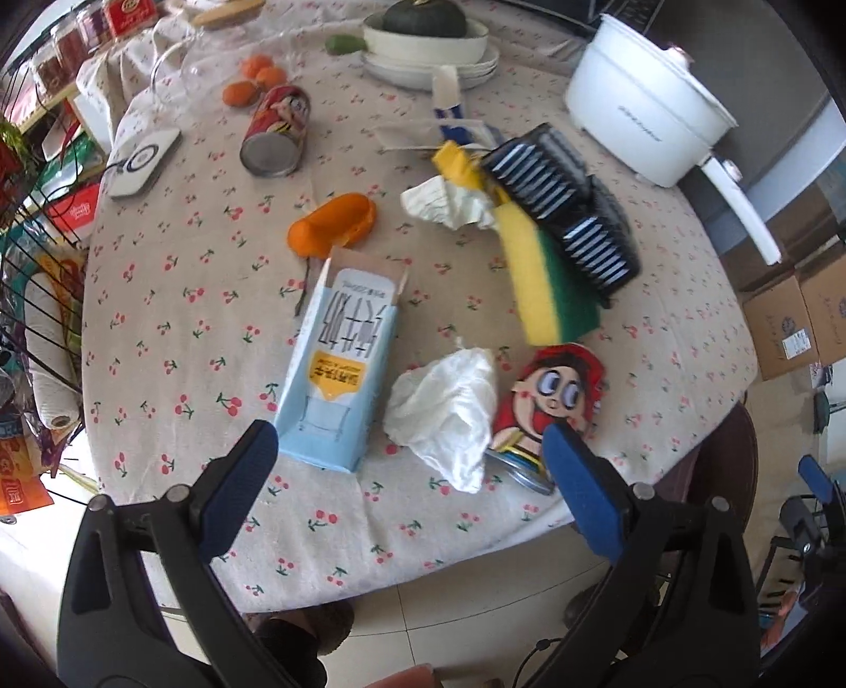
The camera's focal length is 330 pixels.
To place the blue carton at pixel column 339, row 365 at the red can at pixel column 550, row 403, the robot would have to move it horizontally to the right in the image.
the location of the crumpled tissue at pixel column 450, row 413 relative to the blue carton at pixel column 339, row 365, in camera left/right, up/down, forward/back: 0.058 meters right, 0.028 meters down and 0.016 meters forward
